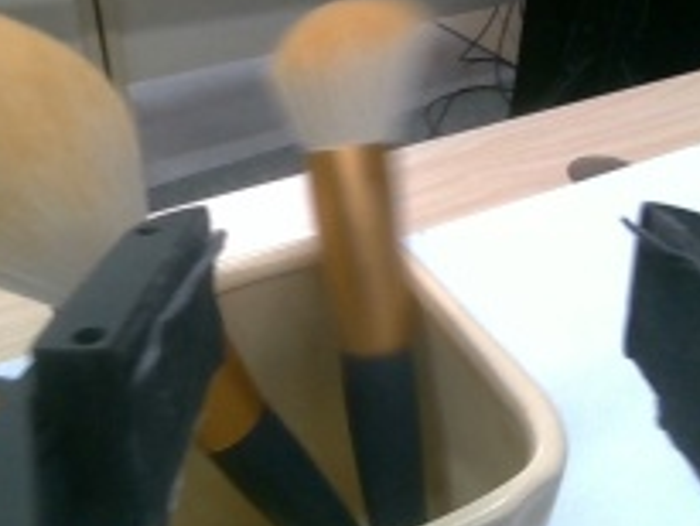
- which one closer to camera, the slim brush at (363, 264) or the spot at (233, 517)?
- the slim brush at (363, 264)
- How far do you reckon the slim brush at (363, 264) is from the spot at (192, 186)?
- 1464 millimetres
- Farther one, the spot at (90, 449) or the spot at (609, 203)?
- the spot at (609, 203)
- Tell me the distance from the viewpoint to the spot at (694, 134).
- 481 millimetres
